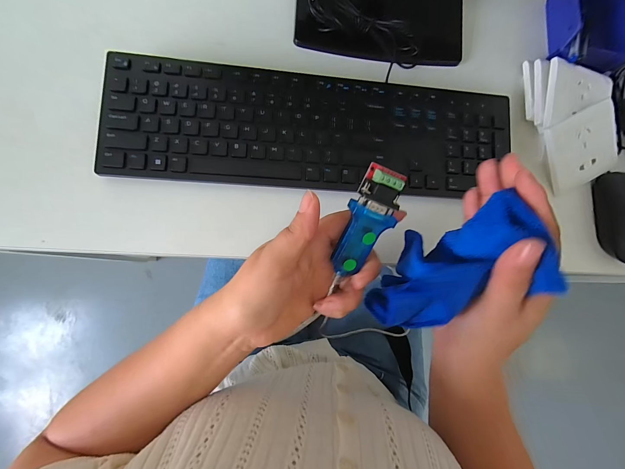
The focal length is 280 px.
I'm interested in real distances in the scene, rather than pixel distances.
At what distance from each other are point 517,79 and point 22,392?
1.49 m

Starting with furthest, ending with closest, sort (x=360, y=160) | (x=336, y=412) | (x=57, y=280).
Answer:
(x=57, y=280)
(x=360, y=160)
(x=336, y=412)

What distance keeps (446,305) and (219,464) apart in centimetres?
18.4

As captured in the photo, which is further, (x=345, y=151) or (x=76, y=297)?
(x=76, y=297)

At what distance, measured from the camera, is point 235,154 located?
28.8 cm

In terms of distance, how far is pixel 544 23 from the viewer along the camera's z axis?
38.1cm

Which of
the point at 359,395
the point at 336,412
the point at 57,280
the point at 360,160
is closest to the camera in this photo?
the point at 336,412

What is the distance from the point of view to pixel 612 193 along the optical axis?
334 mm

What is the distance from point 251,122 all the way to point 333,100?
3.60 inches

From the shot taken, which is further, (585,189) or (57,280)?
(57,280)

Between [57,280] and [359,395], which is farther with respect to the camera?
[57,280]

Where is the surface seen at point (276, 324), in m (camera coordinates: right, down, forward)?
(-0.027, 0.068, 0.215)

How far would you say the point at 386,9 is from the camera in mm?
375

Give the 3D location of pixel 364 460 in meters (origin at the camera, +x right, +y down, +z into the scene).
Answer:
(0.035, 0.155, 0.194)

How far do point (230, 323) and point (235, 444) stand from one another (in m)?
0.08

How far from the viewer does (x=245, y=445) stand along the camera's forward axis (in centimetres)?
19.5

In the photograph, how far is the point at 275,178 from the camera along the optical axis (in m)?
0.29

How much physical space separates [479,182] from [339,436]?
222mm

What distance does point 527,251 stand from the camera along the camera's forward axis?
0.568 feet

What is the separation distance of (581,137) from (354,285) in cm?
32.7

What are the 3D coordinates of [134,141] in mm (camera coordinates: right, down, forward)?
(-173, -90, 275)

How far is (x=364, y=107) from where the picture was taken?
30.7 centimetres

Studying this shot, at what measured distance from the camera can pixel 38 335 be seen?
89.6 cm
